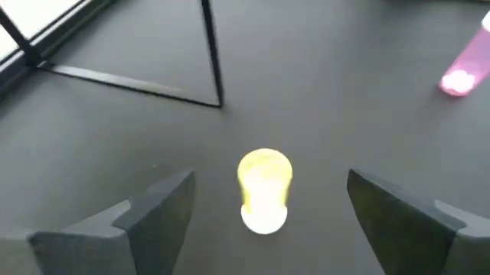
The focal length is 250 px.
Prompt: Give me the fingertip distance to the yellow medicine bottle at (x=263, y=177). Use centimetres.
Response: Roughly 0.4 cm.

